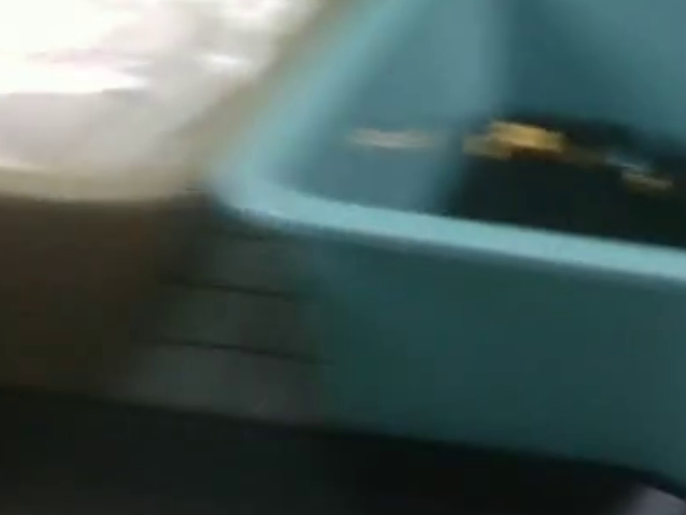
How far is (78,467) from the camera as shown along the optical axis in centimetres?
43.2

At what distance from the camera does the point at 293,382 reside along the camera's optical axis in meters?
0.477

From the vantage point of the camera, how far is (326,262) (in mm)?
404

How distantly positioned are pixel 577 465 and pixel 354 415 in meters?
0.065

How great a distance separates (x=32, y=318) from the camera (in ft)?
1.440

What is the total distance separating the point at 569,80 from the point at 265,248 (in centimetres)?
17.3

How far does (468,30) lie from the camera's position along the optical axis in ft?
2.076

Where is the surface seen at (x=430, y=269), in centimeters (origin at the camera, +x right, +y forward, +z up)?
(2.2, 39.2, -0.3)

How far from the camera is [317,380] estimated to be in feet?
1.560

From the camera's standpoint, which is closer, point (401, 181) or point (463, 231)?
point (463, 231)

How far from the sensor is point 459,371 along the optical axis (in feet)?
1.365

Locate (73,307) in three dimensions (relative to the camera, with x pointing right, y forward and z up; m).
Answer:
(-0.070, 0.435, -0.013)

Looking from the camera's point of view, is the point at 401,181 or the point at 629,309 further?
the point at 401,181

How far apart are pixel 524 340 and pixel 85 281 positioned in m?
0.115

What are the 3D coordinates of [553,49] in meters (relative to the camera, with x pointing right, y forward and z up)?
(0.086, 0.646, 0.086)

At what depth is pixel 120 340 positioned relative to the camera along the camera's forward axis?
1.495 feet

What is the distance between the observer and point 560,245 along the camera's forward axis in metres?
0.377

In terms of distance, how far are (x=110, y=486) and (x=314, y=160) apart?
10.5 centimetres

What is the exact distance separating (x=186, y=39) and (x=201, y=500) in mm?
159

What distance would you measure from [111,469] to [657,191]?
24.9 centimetres
